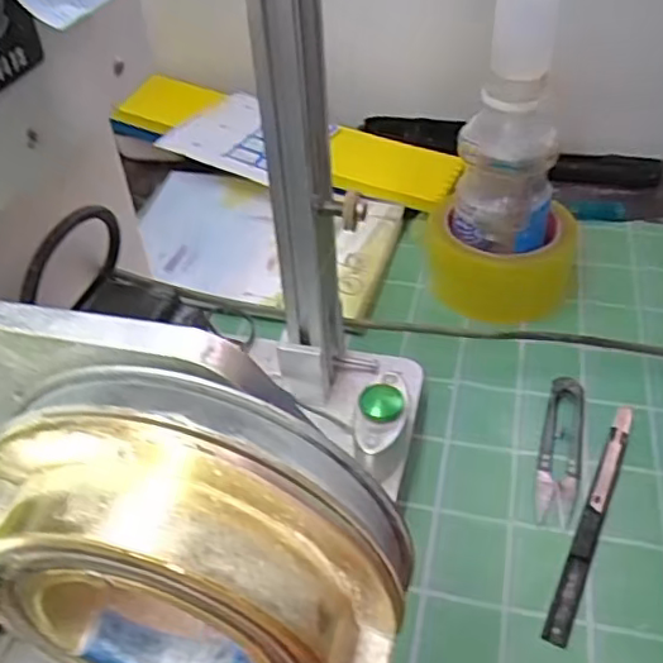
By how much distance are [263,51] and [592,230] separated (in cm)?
34.9

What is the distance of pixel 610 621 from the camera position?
1.076ft

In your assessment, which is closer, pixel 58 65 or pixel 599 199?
pixel 58 65

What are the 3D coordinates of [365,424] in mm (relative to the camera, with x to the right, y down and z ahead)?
(17, 48, 361)

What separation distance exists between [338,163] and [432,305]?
213mm

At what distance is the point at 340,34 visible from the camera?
0.682m

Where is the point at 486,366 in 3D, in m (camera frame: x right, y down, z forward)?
(0.099, 0.022, 0.452)

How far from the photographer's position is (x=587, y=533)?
35.1 centimetres

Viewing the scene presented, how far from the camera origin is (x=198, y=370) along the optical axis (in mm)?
168

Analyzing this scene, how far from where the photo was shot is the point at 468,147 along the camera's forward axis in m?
0.442

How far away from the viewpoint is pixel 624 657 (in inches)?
12.32

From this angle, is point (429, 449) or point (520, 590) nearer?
point (520, 590)

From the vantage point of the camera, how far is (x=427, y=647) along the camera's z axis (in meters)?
0.322

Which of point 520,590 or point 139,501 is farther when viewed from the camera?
point 520,590

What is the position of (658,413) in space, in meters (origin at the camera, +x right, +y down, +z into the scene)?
(0.192, 0.048, 0.416)

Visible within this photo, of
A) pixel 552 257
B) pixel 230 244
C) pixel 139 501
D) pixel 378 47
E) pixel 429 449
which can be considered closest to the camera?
pixel 139 501

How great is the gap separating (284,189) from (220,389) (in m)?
0.179

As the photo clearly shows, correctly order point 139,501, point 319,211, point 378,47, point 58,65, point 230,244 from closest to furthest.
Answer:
1. point 139,501
2. point 58,65
3. point 319,211
4. point 230,244
5. point 378,47

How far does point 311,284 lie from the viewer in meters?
0.365

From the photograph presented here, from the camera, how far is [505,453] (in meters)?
0.402

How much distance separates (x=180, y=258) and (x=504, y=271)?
24.1 centimetres

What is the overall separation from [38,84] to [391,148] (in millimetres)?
397

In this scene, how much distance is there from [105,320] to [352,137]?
0.483 m
